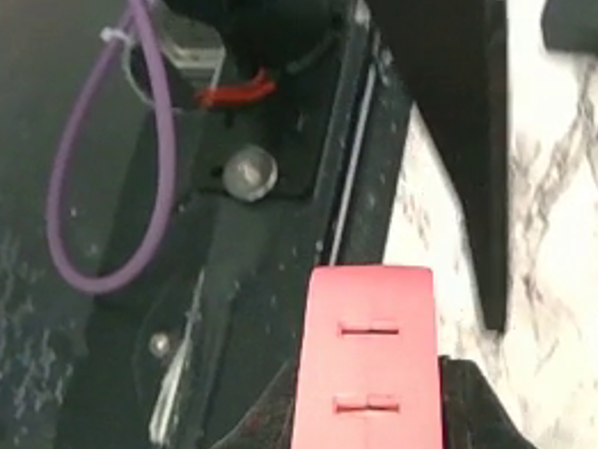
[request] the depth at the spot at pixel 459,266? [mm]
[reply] approximately 435mm
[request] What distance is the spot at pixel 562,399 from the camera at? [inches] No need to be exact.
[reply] approximately 15in
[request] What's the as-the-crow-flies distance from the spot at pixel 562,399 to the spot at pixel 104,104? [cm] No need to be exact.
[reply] approximately 32cm
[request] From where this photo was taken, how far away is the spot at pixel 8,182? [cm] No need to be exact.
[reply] approximately 56cm
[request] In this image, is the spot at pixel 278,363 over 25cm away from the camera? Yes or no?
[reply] yes
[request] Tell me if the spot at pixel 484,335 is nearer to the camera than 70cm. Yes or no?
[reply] yes
